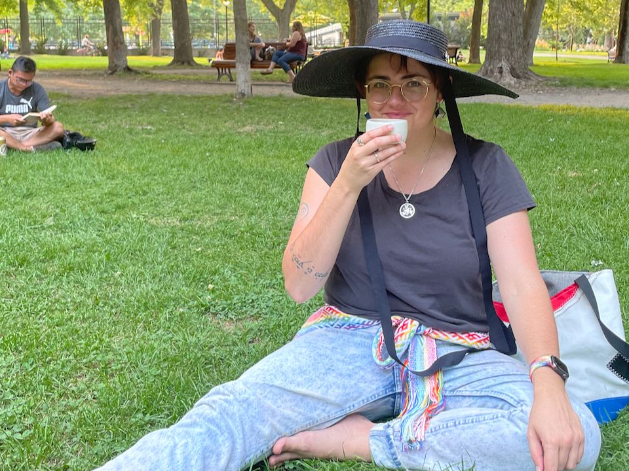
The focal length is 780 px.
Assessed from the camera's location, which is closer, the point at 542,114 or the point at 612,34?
the point at 542,114

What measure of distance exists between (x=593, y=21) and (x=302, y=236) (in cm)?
5430

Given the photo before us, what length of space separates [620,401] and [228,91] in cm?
1406

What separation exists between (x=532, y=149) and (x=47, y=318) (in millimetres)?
5789

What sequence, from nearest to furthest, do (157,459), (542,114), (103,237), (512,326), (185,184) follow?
(157,459) < (512,326) < (103,237) < (185,184) < (542,114)

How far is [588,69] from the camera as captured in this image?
2558 cm

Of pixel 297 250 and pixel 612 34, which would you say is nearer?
pixel 297 250

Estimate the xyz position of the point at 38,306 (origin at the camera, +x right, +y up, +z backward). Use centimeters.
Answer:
(-133, -34, -374)

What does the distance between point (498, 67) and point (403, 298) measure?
15.6 metres

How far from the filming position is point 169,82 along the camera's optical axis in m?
18.6

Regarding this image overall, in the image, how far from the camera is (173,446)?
6.68 feet

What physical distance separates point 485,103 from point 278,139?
17.7 feet

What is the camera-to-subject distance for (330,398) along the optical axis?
2.36 metres

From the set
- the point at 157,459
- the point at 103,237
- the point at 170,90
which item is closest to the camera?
the point at 157,459

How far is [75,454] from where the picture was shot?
2512 millimetres

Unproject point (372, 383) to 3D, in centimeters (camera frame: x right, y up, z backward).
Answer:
(18, -46, -243)

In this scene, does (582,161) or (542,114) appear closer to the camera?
(582,161)

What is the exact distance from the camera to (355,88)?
2.70m

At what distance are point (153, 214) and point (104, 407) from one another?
291 cm

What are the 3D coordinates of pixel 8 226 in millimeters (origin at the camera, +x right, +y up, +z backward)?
(-1984, 62, -5052)

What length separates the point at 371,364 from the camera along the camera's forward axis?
2441 mm

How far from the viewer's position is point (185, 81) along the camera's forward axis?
19.1 m

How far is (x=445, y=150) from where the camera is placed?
8.36ft
